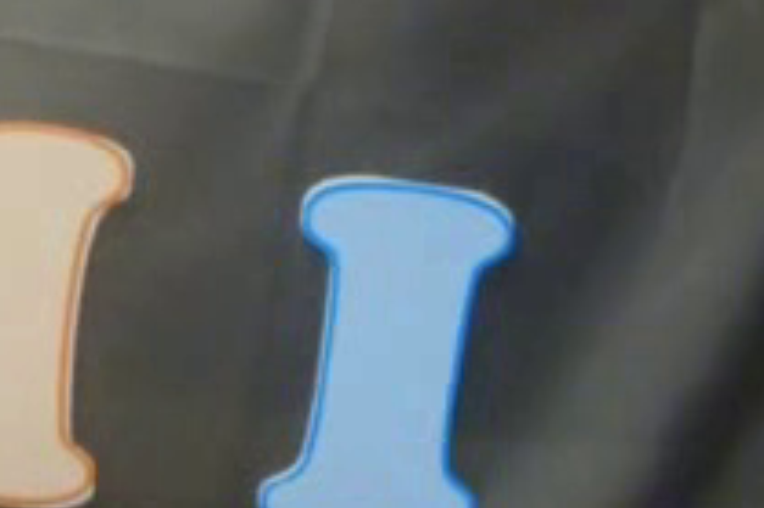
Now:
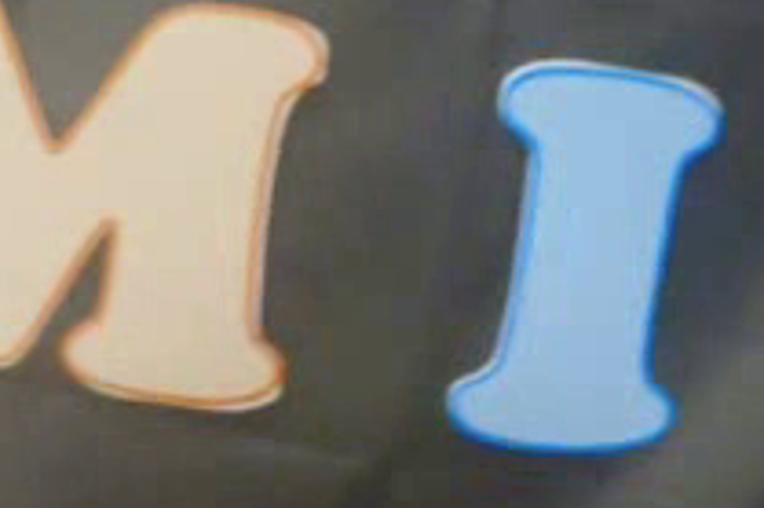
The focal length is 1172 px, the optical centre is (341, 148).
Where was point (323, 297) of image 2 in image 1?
[133, 403]
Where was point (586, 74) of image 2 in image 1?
[385, 189]
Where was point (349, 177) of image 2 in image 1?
[156, 288]
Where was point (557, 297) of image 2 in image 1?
[359, 401]
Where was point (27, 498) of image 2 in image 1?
out of view
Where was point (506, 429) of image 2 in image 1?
out of view
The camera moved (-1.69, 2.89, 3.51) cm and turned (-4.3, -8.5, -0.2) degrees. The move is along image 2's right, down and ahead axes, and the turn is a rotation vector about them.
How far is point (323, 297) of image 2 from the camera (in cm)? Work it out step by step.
Match in image 1: (133, 403)
Lens distortion: too large to triangulate
Estimated depth ≈ 82.7 cm
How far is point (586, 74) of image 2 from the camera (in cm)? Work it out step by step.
Match in image 1: (385, 189)
Lens distortion: too large to triangulate
Estimated depth ≈ 83.1 cm
